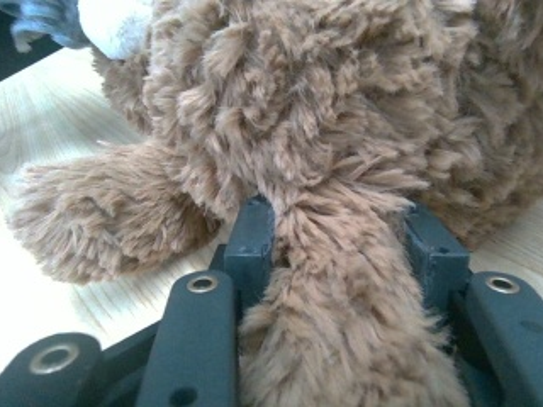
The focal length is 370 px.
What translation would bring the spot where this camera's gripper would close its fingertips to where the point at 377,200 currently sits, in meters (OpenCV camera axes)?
(0.006, -0.007, -0.032)

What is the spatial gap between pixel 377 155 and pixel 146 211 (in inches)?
3.49

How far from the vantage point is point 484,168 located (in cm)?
8.9

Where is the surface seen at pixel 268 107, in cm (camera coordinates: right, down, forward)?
(0.0, -2.0, 7.9)

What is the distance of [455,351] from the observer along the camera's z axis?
6.6cm

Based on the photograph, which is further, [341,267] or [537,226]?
[537,226]

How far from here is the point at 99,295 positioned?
170mm

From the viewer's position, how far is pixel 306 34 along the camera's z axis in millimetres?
73

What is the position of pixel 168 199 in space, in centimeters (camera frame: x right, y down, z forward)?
(-3.7, -0.2, 13.8)

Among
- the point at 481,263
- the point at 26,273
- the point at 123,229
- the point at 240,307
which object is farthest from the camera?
the point at 26,273

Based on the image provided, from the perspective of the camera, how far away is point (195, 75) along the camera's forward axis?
0.280 feet

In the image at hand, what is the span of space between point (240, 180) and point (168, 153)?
2.3 centimetres

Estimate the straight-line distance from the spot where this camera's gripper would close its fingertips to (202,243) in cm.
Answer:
7.3

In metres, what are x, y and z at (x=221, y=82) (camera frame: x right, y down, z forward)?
(-0.011, -0.026, 0.081)

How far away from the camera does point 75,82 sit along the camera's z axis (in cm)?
38.9

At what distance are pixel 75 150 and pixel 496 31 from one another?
0.917ft

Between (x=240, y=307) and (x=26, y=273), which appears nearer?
(x=240, y=307)

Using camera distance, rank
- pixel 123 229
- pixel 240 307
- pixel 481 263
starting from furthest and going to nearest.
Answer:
pixel 123 229, pixel 481 263, pixel 240 307

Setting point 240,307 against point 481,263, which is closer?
point 240,307

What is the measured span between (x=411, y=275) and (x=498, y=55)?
0.172ft

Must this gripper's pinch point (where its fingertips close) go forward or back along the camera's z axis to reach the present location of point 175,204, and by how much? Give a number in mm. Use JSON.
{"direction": "forward", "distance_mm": 29}

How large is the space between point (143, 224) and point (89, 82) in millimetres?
303

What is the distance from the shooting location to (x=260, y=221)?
81 mm

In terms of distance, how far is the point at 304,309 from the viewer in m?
0.066

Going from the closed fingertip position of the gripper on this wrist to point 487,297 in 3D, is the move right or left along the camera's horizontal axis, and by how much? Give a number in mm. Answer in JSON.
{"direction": "right", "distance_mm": 21}

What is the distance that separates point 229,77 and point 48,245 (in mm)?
91

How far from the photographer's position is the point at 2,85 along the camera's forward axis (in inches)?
18.62
